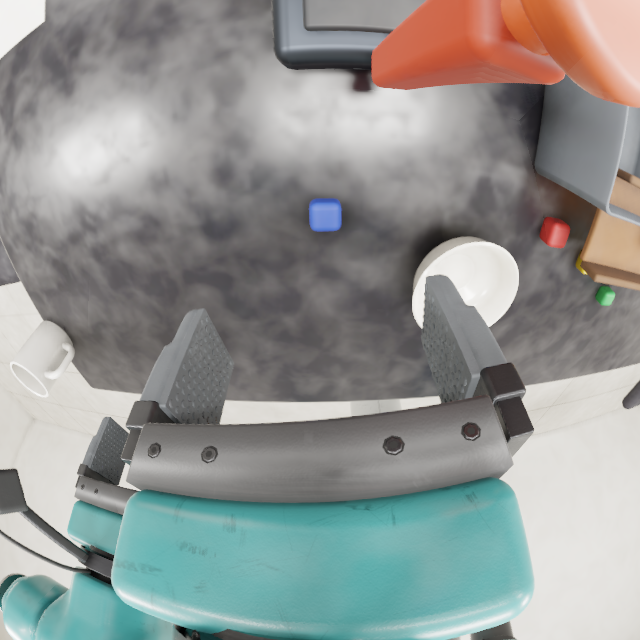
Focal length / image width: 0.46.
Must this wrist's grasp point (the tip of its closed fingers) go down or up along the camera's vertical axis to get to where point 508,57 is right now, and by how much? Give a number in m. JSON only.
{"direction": "up", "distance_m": 0.052}

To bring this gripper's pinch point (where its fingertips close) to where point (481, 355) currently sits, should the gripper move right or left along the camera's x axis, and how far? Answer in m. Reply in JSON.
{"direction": "right", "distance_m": 0.049}

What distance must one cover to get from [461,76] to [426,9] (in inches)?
0.88

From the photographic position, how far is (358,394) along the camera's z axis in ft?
1.376

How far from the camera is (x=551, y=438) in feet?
7.711

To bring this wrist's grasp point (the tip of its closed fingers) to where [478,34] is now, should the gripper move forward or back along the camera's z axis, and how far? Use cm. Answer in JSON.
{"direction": "back", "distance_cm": 10.1}

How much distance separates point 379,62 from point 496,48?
100 millimetres

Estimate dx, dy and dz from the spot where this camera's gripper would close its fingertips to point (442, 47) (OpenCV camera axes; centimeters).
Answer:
(3.0, -6.6, -8.8)

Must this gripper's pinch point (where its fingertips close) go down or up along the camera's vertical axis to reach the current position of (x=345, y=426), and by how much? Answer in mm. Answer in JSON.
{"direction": "down", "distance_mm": 22}

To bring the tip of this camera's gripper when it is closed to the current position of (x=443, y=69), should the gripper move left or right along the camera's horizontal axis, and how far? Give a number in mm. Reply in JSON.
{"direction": "right", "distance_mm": 34}

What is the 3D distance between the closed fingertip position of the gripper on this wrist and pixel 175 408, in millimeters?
70

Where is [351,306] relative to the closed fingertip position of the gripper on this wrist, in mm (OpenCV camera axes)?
(34, -17, 181)

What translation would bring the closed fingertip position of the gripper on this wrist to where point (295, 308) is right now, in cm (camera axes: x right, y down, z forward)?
(-2.5, -1.4, 18.3)

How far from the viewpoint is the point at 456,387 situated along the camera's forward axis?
0.292ft

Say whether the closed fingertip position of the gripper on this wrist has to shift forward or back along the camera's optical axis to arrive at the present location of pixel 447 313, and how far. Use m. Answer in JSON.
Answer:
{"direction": "back", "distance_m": 0.036}

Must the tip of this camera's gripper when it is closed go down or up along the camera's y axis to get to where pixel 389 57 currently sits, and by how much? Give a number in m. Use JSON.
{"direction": "up", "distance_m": 0.109}

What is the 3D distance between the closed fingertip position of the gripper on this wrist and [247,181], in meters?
0.162

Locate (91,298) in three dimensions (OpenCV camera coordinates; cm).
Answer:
(-29.6, -2.8, 30.2)

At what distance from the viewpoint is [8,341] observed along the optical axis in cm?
152.6

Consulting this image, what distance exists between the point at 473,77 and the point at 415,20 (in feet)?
0.084
